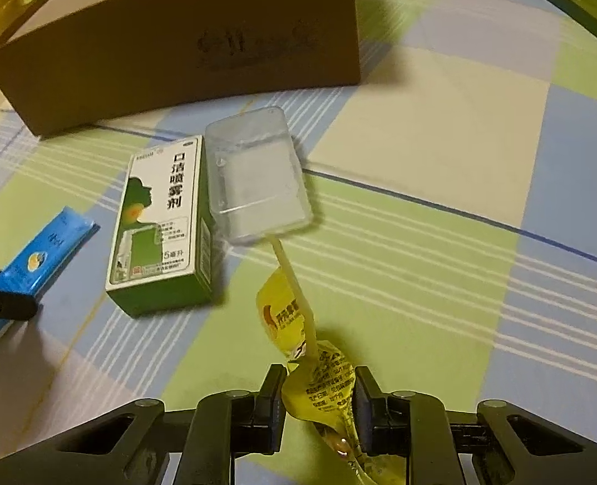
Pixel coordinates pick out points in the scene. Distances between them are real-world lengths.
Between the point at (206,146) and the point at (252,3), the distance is 4.3 in.
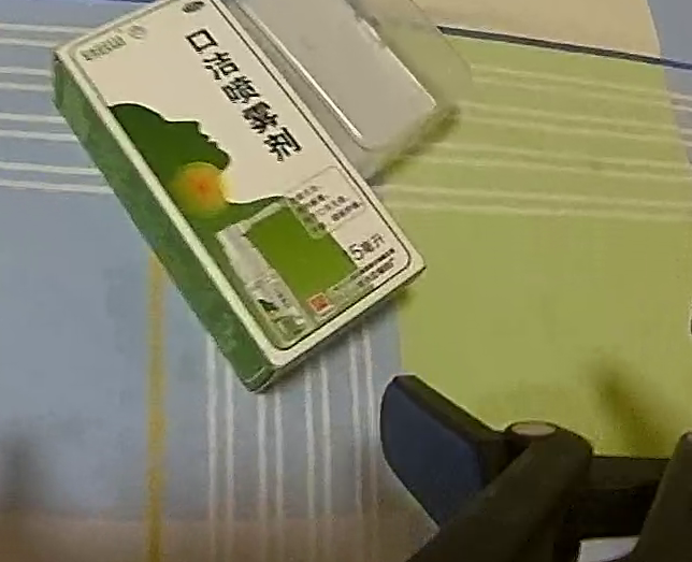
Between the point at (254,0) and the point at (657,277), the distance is 7.4 in.
